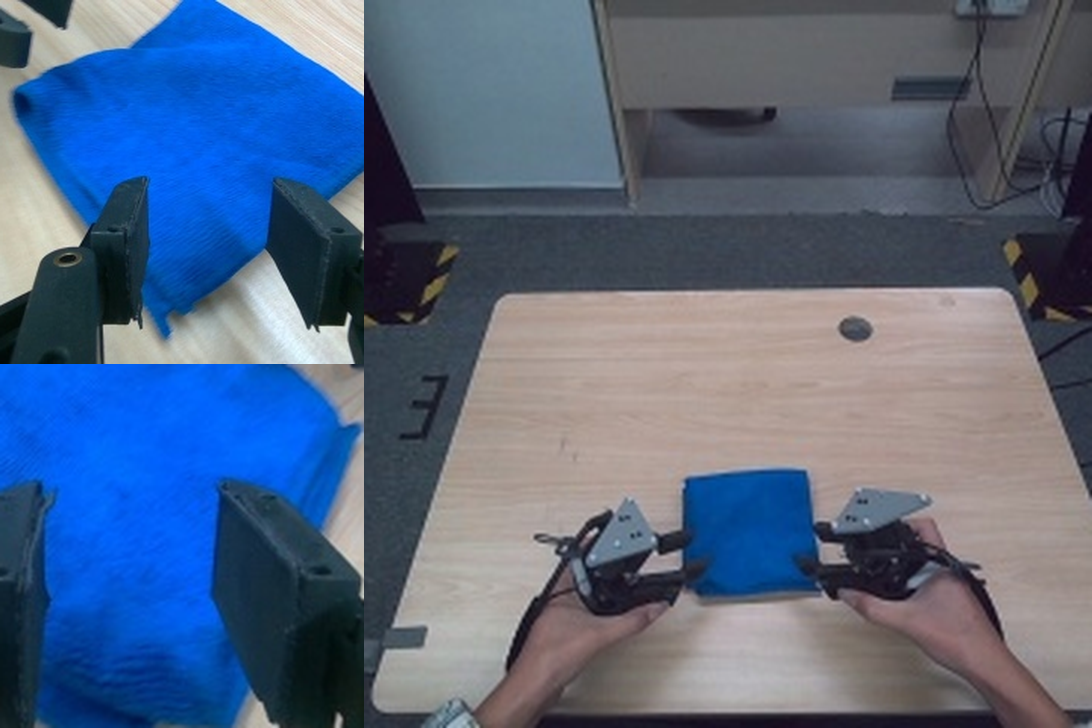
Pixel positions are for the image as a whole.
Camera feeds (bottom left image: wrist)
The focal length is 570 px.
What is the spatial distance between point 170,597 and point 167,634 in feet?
0.039

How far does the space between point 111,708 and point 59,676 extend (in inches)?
0.57

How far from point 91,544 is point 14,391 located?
6.1 cm

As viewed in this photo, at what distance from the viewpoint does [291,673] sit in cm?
8.2

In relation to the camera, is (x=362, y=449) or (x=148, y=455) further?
(x=362, y=449)

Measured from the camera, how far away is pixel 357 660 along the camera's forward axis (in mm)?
76

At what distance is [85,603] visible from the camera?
143mm

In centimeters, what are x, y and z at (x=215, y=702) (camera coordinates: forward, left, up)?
(13.7, -0.7, -3.5)

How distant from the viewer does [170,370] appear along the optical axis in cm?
21.4

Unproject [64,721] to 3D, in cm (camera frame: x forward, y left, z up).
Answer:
(13.9, 2.9, -4.2)

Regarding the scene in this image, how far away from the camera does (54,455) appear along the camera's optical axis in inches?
6.85

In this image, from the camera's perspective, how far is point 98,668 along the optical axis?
0.446ft

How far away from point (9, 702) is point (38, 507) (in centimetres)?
3.2

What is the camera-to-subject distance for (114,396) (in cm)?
20.0

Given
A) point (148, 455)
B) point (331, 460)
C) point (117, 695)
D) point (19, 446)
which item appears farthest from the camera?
point (331, 460)

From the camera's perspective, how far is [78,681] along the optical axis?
13.7cm

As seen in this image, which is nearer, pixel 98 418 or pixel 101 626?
pixel 101 626
